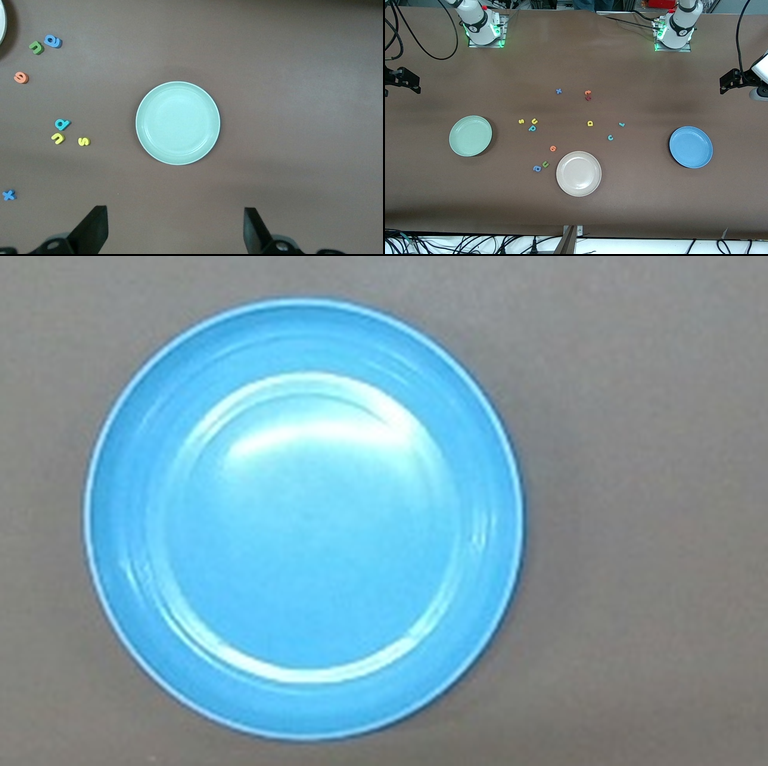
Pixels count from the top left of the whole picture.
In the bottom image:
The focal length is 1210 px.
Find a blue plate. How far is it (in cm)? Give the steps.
Location: (306, 518)
Opposite edges: (82, 522), (524, 522)
Apparent span = 524 − 82 = 442 px
Real span ≈ 20.0 cm
Distance = focal length × real span ÷ apparent span = 1210 × 20.0 ÷ 442 = 54.8 cm
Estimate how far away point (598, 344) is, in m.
0.55
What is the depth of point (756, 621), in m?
0.56
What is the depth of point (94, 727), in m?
0.58
